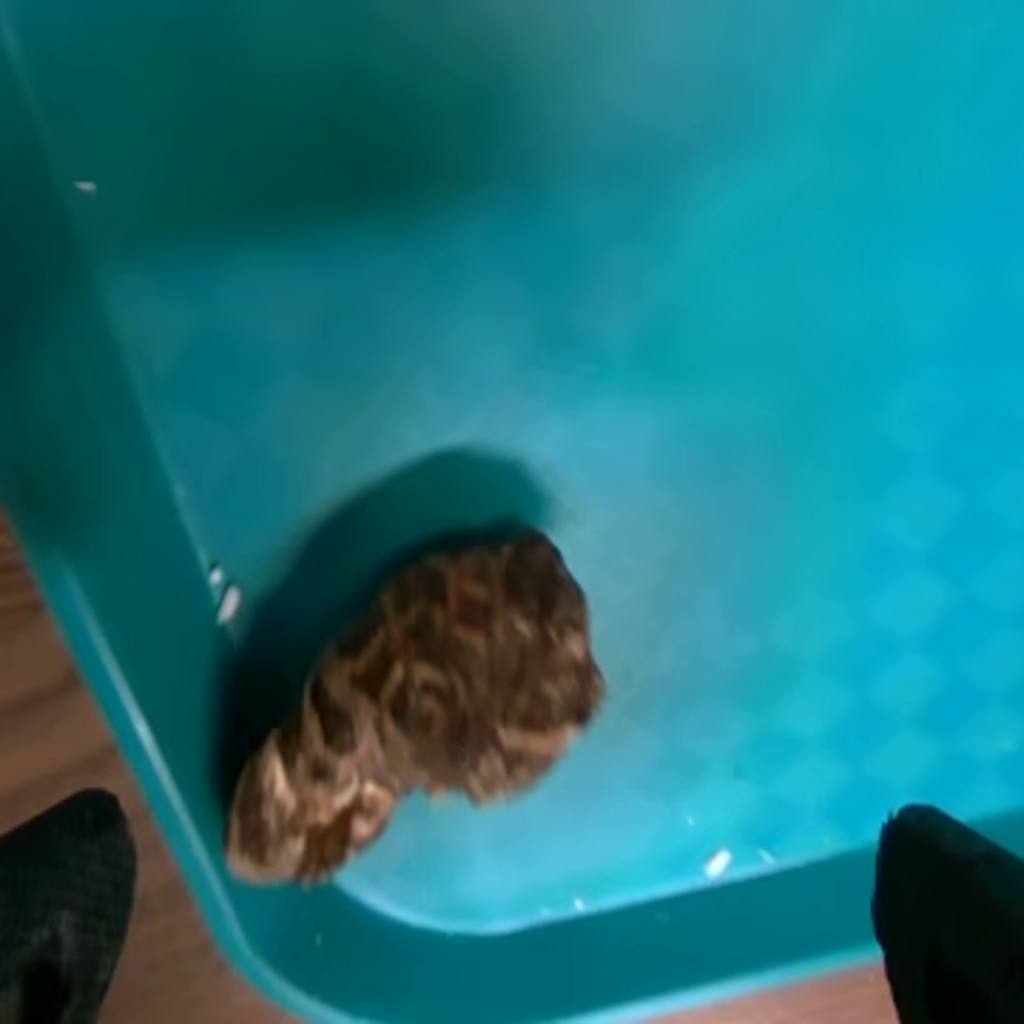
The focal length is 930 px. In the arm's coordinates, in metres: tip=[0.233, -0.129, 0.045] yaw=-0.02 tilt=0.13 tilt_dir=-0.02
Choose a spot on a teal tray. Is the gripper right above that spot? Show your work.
Teal tray: pixel (877, 302)
Going straight down, the gripper lands at: (476, 702)
Error right in the picture: about 0.061 m
Error up in the picture: about 0.042 m
Picture right, in the arm's axes = (cos(yaw), sin(yaw)) = (cos(-0.02), sin(-0.02)) = (1.000, -0.020)
Picture up, in the arm's axes = (-sin(yaw), cos(yaw)) = (0.020, 1.000)
Move = error right * picture right + error up * picture up = 0.061 * (1.000, -0.020) + 0.042 * (0.020, 1.000) = (0.062, 0.041) m
New position = tip + move = (0.233, -0.129) + (0.062, 0.041) = (0.295, -0.088) m
Distance to move = sqrt(0.062^2 + 0.041^2) = 0.074 m
Lined up (within 0.02 m)? 0.074 >= 0.02, so no
